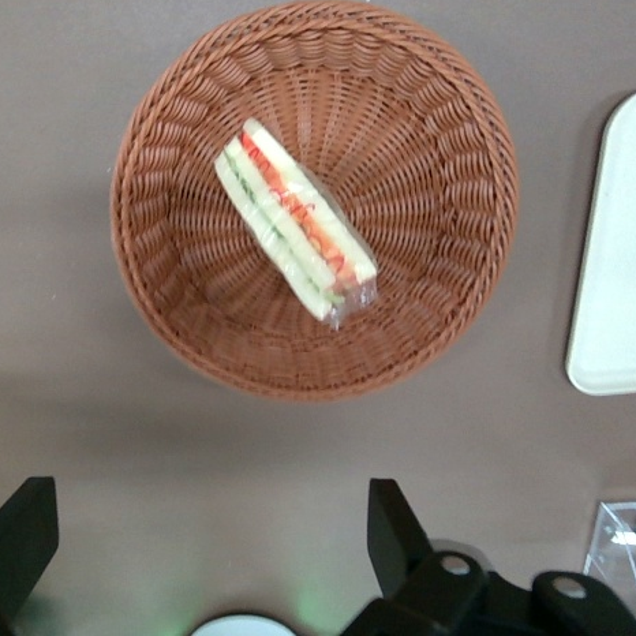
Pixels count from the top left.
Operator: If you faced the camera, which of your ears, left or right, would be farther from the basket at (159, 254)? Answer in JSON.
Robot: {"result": "left"}
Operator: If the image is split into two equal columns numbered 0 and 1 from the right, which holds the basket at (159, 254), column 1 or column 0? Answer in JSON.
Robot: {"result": "column 1"}
